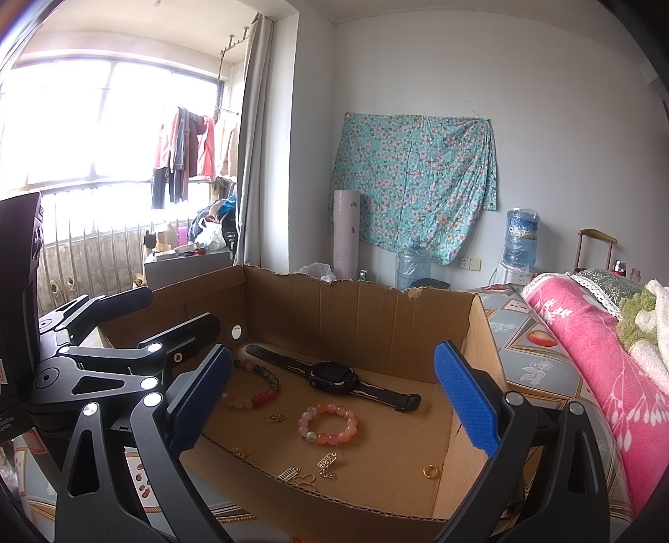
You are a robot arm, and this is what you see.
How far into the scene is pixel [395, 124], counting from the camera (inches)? 83.6
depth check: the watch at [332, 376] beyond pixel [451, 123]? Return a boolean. False
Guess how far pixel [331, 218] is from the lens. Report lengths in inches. 106.2
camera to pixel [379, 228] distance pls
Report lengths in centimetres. 248.5
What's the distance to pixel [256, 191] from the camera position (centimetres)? 207.9
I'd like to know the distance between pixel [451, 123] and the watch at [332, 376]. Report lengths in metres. 2.459
